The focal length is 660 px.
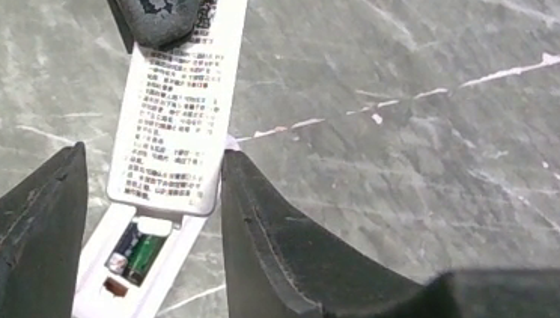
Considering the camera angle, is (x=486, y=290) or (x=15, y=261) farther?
(x=15, y=261)

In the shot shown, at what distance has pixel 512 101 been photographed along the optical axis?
1.602 ft

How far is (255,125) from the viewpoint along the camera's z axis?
1.348ft

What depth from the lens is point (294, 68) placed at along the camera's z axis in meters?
0.44

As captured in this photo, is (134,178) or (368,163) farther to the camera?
(368,163)

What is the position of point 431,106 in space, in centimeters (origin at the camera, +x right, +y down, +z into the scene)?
(10.0, -3.7, 46.3)

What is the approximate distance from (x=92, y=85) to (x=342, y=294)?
1.105 feet

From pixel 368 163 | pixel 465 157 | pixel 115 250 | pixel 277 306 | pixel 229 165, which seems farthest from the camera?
pixel 465 157

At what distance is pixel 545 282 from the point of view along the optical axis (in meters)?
0.04

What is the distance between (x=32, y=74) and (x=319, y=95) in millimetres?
184

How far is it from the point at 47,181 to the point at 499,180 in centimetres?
38.7

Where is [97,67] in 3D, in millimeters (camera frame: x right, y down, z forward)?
(-113, -56, 389)

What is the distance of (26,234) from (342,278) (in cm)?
4.4

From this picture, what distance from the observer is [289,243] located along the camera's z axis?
93 mm

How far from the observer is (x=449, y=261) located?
16.57 inches

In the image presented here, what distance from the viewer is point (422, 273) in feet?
1.35

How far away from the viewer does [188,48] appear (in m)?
0.15

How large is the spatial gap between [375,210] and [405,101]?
3.33 inches

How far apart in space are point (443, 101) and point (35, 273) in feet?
1.33

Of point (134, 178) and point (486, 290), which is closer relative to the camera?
point (486, 290)

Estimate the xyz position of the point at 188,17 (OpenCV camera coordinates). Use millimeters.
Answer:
(-20, -31, 142)

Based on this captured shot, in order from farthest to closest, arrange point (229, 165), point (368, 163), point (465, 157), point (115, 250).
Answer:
point (465, 157)
point (368, 163)
point (115, 250)
point (229, 165)

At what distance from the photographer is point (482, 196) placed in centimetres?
44.8
